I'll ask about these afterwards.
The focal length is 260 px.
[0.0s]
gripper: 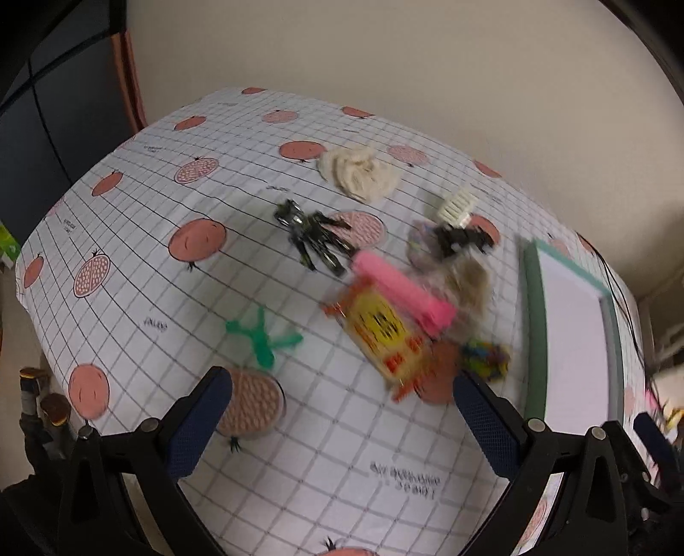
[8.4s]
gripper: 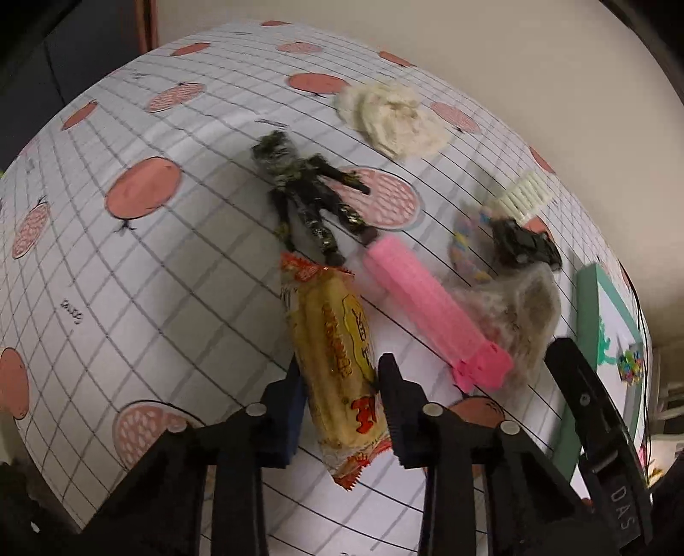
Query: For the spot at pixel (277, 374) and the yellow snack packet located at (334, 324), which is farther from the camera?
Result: the spot at pixel (277, 374)
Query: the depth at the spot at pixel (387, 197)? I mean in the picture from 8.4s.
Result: 18.1 centimeters
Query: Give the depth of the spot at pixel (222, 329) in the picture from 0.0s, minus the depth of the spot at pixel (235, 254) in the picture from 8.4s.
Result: 7.0 centimeters
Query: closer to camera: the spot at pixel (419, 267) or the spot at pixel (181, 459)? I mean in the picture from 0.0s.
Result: the spot at pixel (181, 459)
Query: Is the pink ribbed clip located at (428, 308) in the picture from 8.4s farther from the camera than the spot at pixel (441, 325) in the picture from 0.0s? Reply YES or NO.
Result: NO
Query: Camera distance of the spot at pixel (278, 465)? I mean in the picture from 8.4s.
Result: 6.5 centimeters
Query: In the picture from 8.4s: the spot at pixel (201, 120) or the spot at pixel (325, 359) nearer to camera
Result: the spot at pixel (325, 359)
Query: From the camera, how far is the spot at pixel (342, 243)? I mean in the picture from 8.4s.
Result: 16.1 centimeters
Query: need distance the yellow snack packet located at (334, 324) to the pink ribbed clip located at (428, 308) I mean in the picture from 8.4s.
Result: 5.7 centimeters
